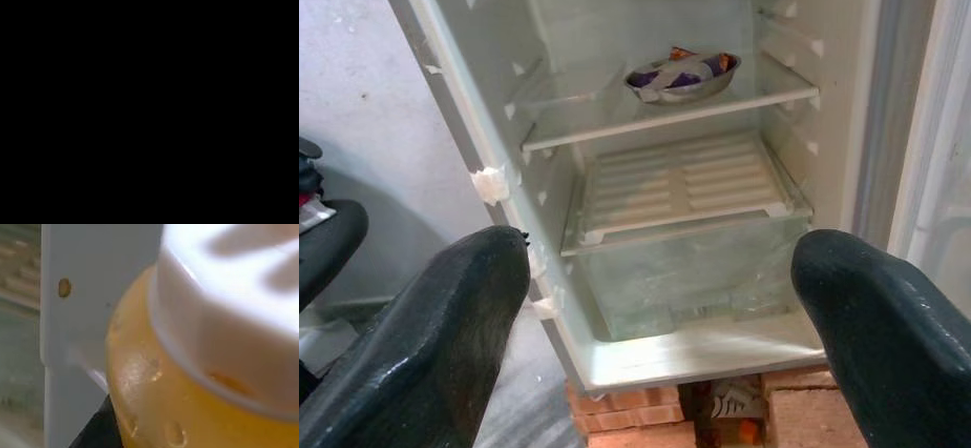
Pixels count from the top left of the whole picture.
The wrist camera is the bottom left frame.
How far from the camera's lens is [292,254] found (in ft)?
0.19

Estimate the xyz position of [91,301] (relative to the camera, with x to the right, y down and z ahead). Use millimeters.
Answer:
(-40, -23, 326)

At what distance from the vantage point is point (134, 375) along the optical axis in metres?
0.06

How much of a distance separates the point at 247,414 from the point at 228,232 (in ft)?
0.08

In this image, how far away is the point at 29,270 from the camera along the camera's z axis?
67.3 centimetres

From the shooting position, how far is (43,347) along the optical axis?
1.146ft

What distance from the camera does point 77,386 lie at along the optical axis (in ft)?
1.18

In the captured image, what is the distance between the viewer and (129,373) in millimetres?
62

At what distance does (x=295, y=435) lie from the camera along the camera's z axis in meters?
0.05

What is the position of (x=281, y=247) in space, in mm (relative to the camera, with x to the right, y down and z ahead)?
(18, -12, 59)

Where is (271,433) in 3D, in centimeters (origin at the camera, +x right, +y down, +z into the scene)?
(1.5, 1.2, 5.4)

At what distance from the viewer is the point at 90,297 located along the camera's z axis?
0.33m

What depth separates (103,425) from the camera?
0.228 feet
